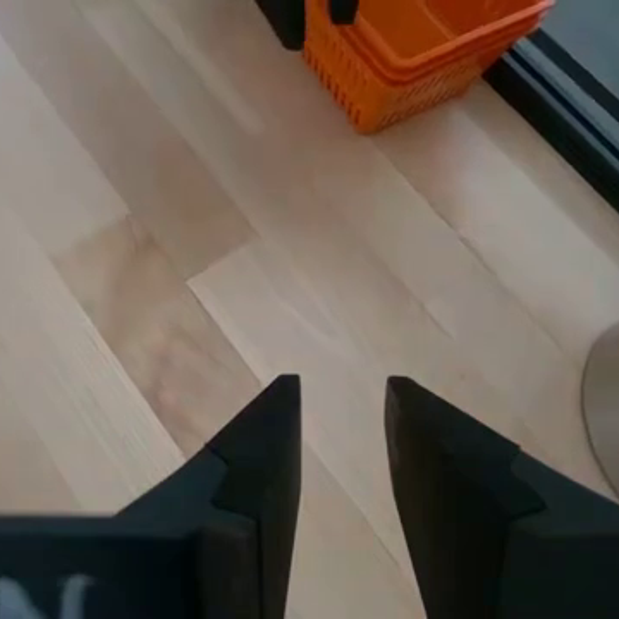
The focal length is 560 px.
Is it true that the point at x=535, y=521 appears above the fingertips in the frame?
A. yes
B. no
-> B. no
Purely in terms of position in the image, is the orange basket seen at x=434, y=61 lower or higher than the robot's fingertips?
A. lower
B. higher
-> B. higher
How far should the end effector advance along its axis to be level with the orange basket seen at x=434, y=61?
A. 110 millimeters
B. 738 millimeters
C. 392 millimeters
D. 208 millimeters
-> D. 208 millimeters
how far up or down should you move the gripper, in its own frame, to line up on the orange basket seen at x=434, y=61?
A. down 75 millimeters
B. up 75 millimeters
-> B. up 75 millimeters
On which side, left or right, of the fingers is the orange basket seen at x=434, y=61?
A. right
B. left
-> A. right
